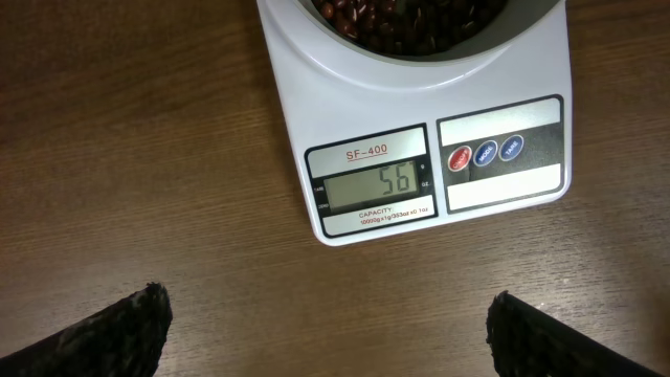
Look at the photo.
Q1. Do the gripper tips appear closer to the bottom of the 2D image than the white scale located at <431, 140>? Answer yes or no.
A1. Yes.

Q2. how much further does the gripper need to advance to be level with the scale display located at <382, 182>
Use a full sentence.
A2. Along the tool axis, the scale display located at <382, 182> sits beyond the tool tip by 10.5 centimeters.

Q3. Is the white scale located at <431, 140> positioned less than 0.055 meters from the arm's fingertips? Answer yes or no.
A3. no

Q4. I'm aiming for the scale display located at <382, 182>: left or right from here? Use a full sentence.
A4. To line up with the scale display located at <382, 182>, the gripper must shift right.

